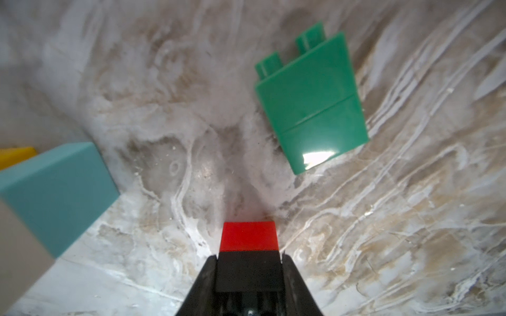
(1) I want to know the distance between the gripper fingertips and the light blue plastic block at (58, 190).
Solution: 3.6 inches
